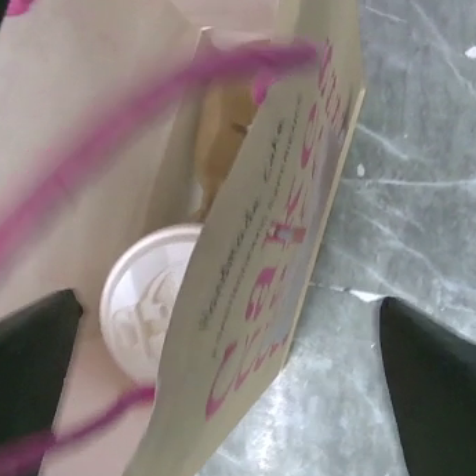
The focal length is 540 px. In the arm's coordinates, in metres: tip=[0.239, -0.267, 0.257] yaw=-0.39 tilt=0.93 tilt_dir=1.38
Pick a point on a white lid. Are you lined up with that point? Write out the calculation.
White lid: at (144, 282)
Going straight down, the gripper lands at: (327, 277)
Gap right in the image ≈ -0.070 m
Gap up in the image ≈ 0.002 m
Image right, in the arm's axes = (cos(yaw), sin(yaw)) = (cos(-0.39), sin(-0.39)) = (0.925, -0.380)
Image up, in the arm's axes = (-sin(yaw), cos(yaw)) = (0.380, 0.925)
Move = gap right · image right + gap up · image up = -0.070 · (0.925, -0.380) + 0.002 · (0.380, 0.925) = (-0.064, 0.028) m
Target = tip + move = (0.239, -0.267) + (-0.064, 0.028) = (0.175, -0.239) m
Distance to move = √((-0.064)² + 0.028²) = 0.070 m
Lined up (within 0.02 m)? 0.070 ≥ 0.02, so no
